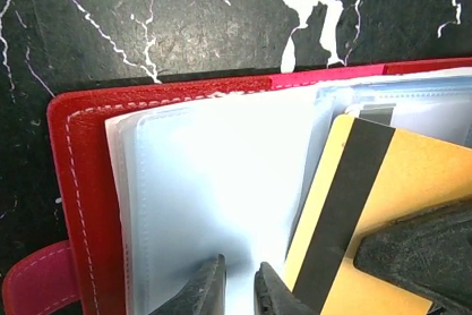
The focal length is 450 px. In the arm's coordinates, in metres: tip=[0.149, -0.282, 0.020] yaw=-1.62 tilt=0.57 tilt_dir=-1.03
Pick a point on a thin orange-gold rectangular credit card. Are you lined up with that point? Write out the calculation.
Thin orange-gold rectangular credit card: pixel (380, 172)
Where the gripper would land: (236, 268)
Offset right in the image ≈ 0.043 m
Offset up in the image ≈ 0.032 m
Image right, in the arm's axes = (cos(yaw), sin(yaw)) = (cos(-1.62), sin(-1.62)) = (-0.049, -0.999)
Image up, in the arm's axes = (-sin(yaw), cos(yaw)) = (0.999, -0.049)
Move = offset right × image right + offset up × image up = 0.043 × (-0.049, -0.999) + 0.032 × (0.999, -0.049) = (0.030, -0.045) m
Target = tip + move = (0.149, -0.282) + (0.030, -0.045) = (0.179, -0.327) m
Length of the move = √(0.030² + (-0.045)²) = 0.054 m
Lined up (within 0.02 m)? 0.054 ≥ 0.02, so no
